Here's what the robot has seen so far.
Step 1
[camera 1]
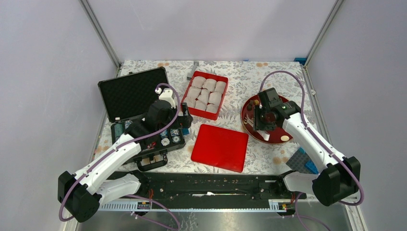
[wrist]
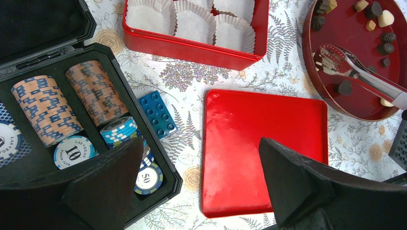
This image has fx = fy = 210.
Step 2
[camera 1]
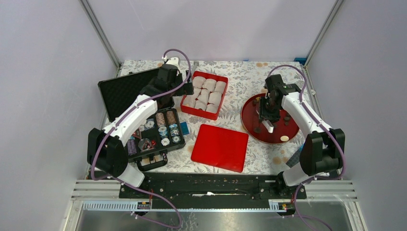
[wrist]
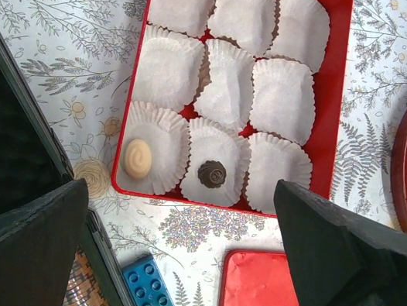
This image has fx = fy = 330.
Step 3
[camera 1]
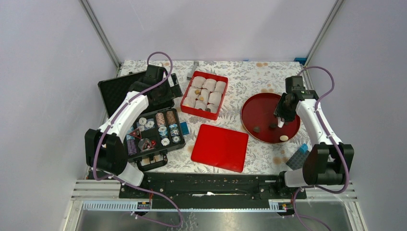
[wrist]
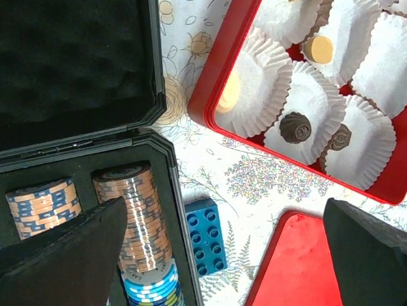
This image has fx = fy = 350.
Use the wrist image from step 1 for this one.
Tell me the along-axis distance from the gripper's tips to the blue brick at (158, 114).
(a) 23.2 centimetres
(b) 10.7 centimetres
(b)
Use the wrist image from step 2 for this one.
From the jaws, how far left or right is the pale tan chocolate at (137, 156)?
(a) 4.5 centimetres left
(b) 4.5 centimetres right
(a)
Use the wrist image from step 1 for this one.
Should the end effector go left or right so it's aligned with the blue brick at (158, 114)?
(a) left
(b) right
(a)
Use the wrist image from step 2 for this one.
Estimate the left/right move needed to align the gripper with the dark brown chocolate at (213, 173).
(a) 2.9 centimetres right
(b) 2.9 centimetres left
(a)
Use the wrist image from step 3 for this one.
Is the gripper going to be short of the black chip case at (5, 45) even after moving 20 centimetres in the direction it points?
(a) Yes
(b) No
(b)
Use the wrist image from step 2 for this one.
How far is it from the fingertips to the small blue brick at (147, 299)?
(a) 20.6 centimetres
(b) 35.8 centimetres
(a)
